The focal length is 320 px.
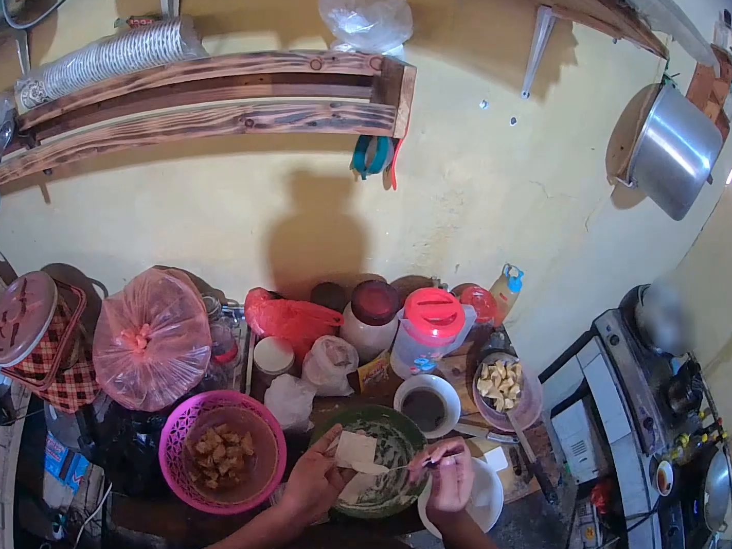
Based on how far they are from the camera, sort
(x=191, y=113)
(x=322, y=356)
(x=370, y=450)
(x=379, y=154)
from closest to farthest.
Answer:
1. (x=191, y=113)
2. (x=370, y=450)
3. (x=379, y=154)
4. (x=322, y=356)

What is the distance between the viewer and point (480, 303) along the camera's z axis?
2.662ft

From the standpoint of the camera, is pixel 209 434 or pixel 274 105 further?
pixel 209 434

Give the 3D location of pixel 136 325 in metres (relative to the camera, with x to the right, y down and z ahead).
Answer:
(-0.466, 0.105, 0.518)

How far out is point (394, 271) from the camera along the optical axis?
79.1cm

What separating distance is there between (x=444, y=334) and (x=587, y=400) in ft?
4.167

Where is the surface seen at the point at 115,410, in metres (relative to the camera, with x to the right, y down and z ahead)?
(-0.547, 0.303, 0.488)

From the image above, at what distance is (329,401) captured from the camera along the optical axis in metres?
0.732

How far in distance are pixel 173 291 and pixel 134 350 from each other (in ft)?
0.570

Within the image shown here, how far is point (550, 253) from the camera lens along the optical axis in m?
0.845

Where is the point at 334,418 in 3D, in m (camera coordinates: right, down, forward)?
(-0.066, 0.321, 0.654)

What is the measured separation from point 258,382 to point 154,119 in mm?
596

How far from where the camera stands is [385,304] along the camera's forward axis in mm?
690

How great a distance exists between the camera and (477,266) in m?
0.839

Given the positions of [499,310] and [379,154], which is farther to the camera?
[499,310]

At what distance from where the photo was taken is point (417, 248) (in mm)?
748

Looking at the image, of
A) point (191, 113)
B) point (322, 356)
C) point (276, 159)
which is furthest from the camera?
point (322, 356)

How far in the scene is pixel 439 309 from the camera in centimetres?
63.4

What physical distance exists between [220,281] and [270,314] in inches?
7.85

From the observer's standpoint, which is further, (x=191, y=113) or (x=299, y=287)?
(x=299, y=287)

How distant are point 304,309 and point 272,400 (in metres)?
0.206

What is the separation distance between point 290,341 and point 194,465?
13.92 inches

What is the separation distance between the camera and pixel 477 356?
33.83 inches
